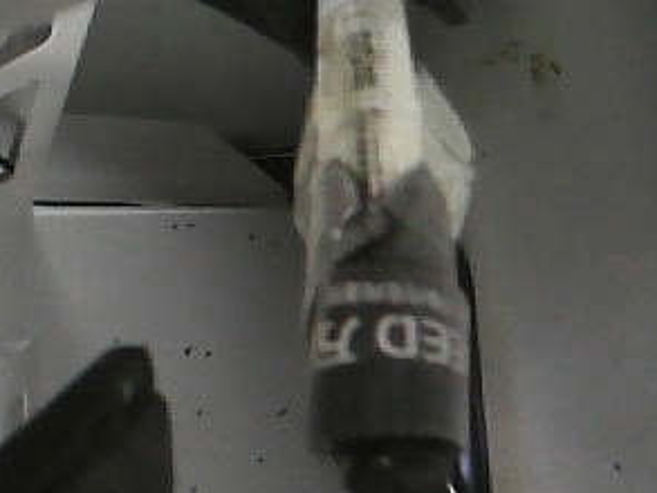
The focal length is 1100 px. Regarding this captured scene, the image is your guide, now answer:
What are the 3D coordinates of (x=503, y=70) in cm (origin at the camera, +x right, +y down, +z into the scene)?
(17.3, -17.4, 107.6)

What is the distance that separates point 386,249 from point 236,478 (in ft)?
2.004

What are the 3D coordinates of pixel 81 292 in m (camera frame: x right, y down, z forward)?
(-0.131, 0.023, 0.611)

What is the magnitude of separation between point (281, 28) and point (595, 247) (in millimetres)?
891

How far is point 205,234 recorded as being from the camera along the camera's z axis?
72.7 cm

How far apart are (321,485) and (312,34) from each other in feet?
2.216

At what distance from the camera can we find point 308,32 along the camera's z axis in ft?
0.605

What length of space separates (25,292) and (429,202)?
0.457 m

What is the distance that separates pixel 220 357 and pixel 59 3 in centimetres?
65.3

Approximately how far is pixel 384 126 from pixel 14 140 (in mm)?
403

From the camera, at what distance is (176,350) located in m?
0.684

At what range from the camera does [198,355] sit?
0.705 meters

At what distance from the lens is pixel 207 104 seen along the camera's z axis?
1086 mm

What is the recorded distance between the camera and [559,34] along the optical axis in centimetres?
106.8

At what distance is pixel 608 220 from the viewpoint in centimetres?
103.3

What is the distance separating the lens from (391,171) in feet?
0.487

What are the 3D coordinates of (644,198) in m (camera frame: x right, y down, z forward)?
(0.299, -0.044, 1.028)

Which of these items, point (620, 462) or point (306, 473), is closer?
point (306, 473)

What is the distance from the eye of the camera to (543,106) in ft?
3.485
